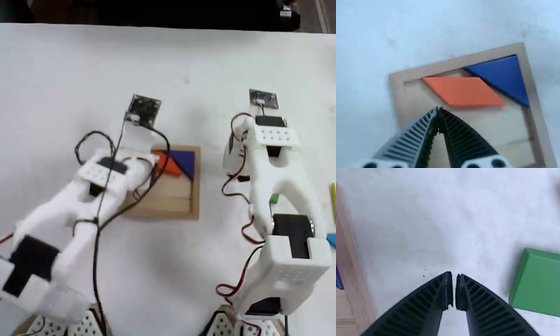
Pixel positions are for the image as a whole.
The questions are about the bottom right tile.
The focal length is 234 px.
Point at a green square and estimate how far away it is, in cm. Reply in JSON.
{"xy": [550, 283], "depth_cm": 12.7}
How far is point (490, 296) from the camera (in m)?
0.11
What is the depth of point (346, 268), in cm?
13.0
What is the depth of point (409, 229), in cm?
12.8
